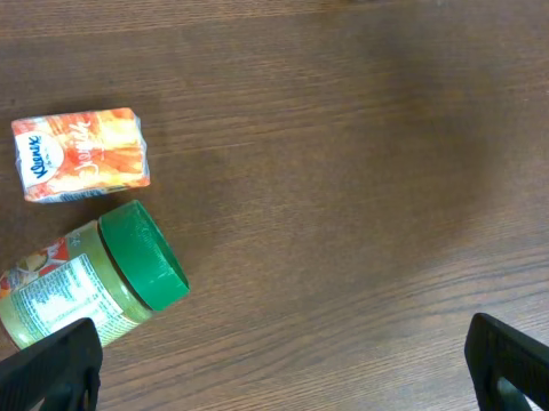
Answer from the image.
**Question:** Which way should a virtual pan shift the view, right or left, so that the orange Kleenex pack drifts toward the edge?
**Answer:** right

**Question:** If a grasp were aimed at the exact centre of this view, on which side of the gripper would the green-lidded plastic jar be, right or left?
**Answer:** left

**Question:** If the orange Kleenex pack must leave the photo by the nearest side, which way does it travel, right or left?
**Answer:** left

**Question:** Suppose the image is mirrored so that its top and bottom trade places. Is the green-lidded plastic jar then on the right or left side?
**Answer:** left

